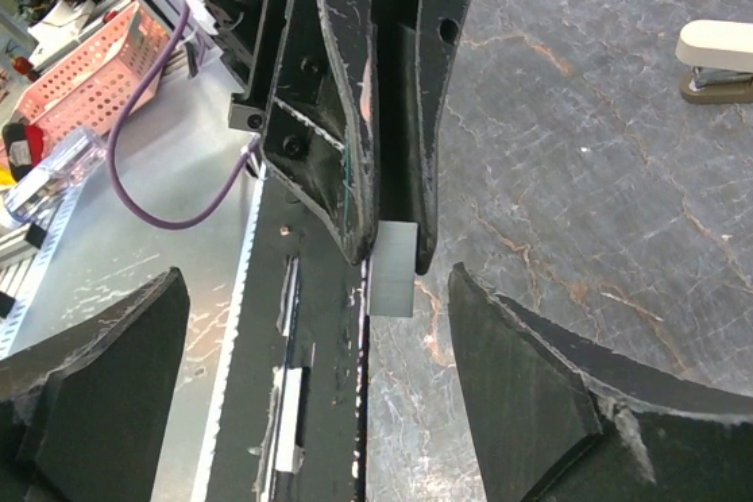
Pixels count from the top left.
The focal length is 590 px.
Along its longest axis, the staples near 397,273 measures 26 millimetres.
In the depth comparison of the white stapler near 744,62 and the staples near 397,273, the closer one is the staples.
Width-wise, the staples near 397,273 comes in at 12 millimetres.
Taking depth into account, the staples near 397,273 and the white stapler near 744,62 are 282 millimetres apart.
